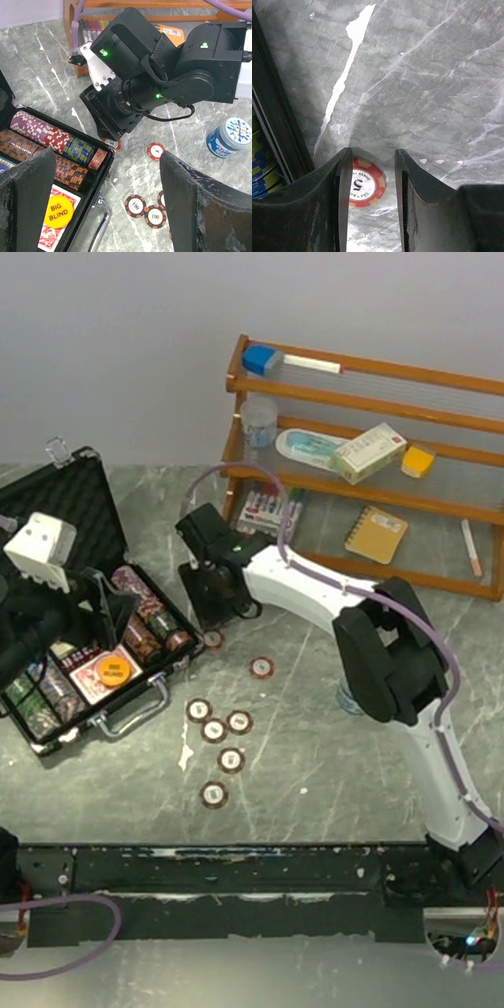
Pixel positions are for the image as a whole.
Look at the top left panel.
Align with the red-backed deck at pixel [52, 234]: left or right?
Left.

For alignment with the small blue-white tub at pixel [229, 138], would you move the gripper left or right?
Right.

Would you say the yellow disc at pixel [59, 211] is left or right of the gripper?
Left.

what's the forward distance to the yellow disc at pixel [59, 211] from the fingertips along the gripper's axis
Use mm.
About 37 mm.

